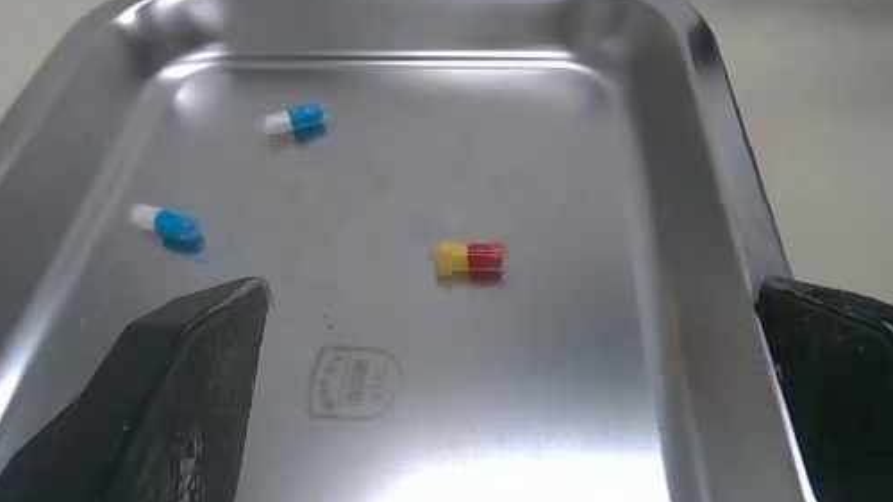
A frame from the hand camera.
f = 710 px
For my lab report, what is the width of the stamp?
2.1 cm

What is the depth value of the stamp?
17.2 cm

